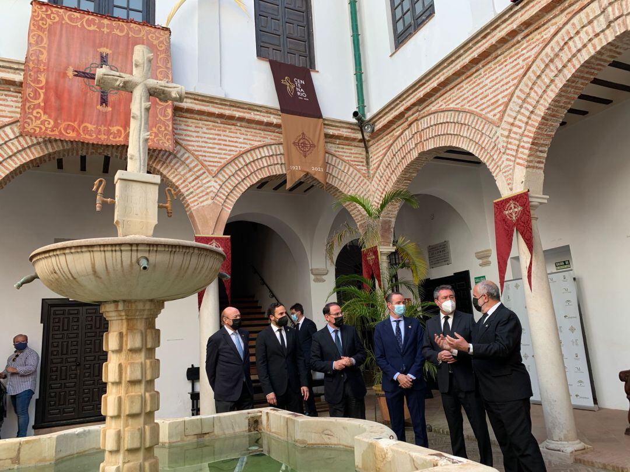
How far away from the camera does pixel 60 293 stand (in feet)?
10.3

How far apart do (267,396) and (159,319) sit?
16.1ft

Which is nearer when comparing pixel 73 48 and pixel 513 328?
pixel 513 328

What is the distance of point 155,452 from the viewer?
416 cm

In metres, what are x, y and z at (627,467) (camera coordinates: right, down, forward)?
(2.74, 2.03, 4.44)

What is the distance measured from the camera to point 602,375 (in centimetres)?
748

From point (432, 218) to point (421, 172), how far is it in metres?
1.49

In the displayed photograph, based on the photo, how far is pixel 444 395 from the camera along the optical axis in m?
4.43

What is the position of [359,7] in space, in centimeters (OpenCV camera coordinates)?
(84, -435, 964)

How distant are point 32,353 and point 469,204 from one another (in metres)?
8.03

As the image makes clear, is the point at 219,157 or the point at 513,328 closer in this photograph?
the point at 513,328

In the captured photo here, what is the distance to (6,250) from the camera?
8.59m

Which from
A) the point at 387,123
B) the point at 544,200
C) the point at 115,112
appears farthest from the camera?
the point at 387,123

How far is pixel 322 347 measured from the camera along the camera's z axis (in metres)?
5.16

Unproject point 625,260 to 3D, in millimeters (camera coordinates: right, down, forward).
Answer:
(4389, 350, 7152)

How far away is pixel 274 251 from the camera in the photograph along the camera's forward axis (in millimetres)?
13000

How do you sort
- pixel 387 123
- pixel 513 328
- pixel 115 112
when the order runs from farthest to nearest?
1. pixel 387 123
2. pixel 115 112
3. pixel 513 328

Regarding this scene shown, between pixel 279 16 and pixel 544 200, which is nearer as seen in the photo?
pixel 544 200

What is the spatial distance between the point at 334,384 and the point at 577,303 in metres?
4.52

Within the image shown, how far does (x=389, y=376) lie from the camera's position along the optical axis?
15.8 ft

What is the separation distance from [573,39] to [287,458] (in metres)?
5.21

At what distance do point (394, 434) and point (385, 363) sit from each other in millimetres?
1686

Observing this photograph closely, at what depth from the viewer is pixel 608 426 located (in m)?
6.16
